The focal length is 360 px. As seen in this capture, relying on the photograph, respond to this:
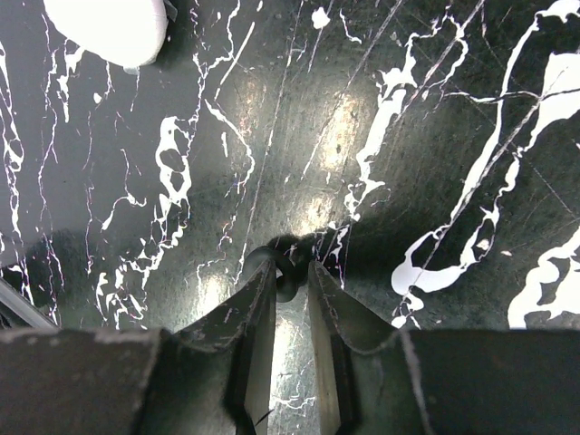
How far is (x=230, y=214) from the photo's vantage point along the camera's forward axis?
169 mm

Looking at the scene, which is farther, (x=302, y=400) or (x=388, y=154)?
(x=302, y=400)

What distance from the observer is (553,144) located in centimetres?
10.3

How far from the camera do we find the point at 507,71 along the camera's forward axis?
4.09 inches

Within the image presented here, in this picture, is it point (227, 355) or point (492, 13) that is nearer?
point (227, 355)

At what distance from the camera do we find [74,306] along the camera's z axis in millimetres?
268

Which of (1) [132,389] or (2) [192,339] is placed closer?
(1) [132,389]

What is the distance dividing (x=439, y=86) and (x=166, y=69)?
0.401ft

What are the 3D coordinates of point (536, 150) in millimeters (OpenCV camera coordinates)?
(73, -21, 105)

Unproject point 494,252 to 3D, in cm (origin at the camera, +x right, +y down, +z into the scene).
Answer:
(6.7, 1.0, 11.8)

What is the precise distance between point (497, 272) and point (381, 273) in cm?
4.0

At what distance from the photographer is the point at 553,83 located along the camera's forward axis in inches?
3.92

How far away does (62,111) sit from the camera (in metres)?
0.213

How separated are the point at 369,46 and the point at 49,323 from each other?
1.079 ft

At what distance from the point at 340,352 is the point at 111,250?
0.198 meters

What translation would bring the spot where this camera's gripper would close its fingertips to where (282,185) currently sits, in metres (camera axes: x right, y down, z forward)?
(-0.003, -0.035, 0.002)

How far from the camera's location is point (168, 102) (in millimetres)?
170

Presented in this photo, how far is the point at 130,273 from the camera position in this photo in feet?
0.727

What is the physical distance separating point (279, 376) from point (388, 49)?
156 millimetres

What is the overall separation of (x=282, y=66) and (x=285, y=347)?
12.8 cm

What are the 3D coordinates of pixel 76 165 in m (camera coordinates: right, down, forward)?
(-0.136, -0.035, 0.220)

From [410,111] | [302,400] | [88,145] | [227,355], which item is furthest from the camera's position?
[88,145]

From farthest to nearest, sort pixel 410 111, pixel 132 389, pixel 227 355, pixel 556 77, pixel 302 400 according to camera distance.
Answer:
pixel 302 400 → pixel 410 111 → pixel 556 77 → pixel 227 355 → pixel 132 389

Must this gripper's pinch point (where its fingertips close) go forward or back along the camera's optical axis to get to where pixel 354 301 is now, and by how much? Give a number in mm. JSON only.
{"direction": "back", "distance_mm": 52}

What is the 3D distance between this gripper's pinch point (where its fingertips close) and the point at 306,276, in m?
0.013

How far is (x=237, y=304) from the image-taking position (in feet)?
0.319

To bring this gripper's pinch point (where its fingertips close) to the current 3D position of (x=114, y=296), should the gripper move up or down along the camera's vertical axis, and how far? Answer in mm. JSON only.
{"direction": "down", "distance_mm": 31}
